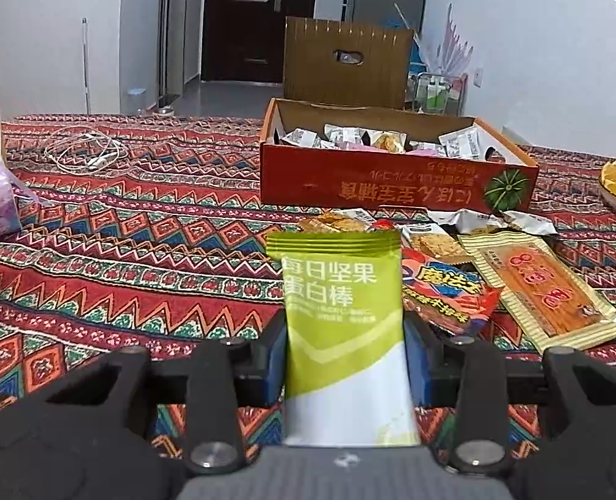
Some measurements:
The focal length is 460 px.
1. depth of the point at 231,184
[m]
That's 0.546 m.
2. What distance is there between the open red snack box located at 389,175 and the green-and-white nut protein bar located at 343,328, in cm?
I get 37.1 cm.
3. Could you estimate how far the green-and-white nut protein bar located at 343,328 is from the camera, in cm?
Maybe 14.0 cm.
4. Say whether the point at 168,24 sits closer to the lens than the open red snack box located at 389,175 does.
no
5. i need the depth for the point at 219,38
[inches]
Looks like 175.3 in.
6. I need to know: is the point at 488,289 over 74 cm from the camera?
no
